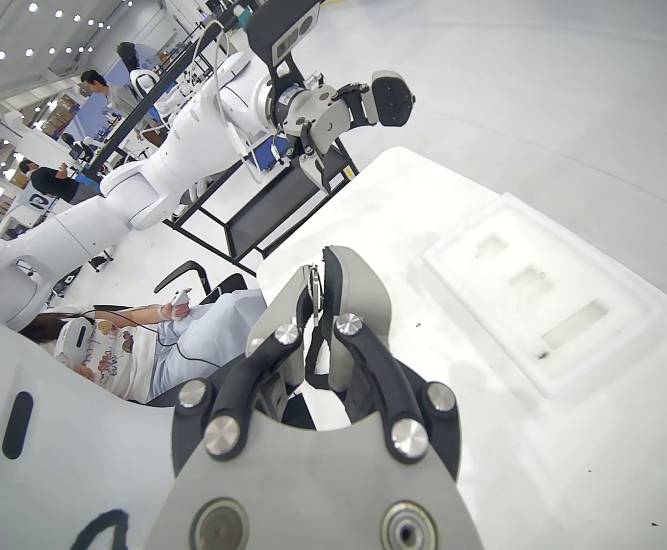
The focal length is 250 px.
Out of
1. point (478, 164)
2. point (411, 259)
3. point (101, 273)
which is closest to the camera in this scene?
point (411, 259)

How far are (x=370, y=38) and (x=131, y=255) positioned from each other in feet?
13.594

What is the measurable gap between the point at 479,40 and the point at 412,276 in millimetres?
2393

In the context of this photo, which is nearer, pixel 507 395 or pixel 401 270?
pixel 507 395

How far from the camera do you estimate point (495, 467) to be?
1.090ft

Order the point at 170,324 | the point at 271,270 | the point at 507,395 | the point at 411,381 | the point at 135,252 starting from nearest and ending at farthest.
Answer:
the point at 411,381, the point at 507,395, the point at 271,270, the point at 170,324, the point at 135,252

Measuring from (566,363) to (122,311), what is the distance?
4.012ft

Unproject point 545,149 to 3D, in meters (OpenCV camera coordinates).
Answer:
(1.090, -0.563, 1.140)

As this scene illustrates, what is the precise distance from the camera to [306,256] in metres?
0.726

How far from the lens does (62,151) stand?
12.077 feet

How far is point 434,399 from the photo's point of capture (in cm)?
6.9

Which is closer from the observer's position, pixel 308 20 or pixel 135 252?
pixel 308 20

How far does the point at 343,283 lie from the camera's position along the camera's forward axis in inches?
4.04

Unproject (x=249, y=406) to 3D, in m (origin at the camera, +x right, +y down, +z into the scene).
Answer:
(-0.020, 0.038, 0.065)

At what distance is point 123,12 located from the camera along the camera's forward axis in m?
4.208

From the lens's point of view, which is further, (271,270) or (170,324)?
(170,324)

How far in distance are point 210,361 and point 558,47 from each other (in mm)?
2571

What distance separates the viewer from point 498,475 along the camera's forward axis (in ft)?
1.072

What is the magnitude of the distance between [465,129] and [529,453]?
1681 millimetres

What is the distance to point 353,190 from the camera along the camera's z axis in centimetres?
75.2

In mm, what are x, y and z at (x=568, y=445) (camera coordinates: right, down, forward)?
(338, 252, 302)

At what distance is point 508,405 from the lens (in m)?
0.359

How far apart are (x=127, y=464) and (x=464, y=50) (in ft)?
9.204
